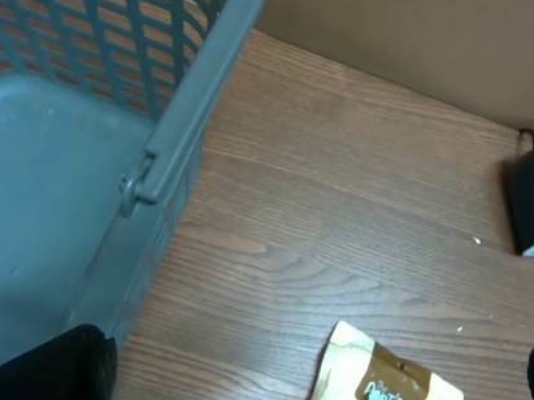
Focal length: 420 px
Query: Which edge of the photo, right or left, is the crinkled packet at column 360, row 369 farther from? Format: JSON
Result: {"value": "left"}
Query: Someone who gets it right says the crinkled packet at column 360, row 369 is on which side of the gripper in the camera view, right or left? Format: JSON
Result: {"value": "right"}
